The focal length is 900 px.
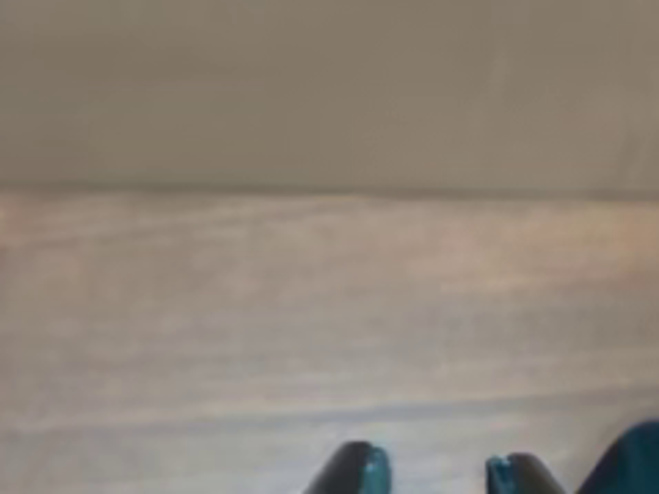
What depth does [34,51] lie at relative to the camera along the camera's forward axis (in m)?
0.51

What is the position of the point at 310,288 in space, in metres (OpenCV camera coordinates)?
(-0.011, 0.026, 0.596)

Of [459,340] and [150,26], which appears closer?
[150,26]

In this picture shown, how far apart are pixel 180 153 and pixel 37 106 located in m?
0.09

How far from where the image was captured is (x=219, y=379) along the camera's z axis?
550mm

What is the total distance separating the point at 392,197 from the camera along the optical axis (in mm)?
650

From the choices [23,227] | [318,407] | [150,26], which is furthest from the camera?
[23,227]

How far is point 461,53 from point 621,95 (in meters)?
0.13

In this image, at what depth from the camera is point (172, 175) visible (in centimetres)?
60.9

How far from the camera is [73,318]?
558mm

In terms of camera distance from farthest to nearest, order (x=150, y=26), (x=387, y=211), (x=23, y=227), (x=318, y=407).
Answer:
(x=387, y=211) > (x=23, y=227) > (x=318, y=407) > (x=150, y=26)

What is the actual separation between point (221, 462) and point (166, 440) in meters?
0.03

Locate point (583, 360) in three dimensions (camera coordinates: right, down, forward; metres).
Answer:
(0.172, 0.076, 0.595)

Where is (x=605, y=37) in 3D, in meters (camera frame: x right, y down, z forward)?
(0.177, -0.134, 0.549)

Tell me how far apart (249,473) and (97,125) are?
8.90 inches

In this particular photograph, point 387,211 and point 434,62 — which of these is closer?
point 434,62

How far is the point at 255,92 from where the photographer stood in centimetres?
55.5

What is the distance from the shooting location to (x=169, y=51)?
521 mm

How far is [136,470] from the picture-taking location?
1.685 feet

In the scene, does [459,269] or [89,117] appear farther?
[459,269]

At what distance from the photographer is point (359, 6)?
1.665 ft

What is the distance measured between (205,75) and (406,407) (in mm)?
234

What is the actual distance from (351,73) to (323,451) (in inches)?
8.88
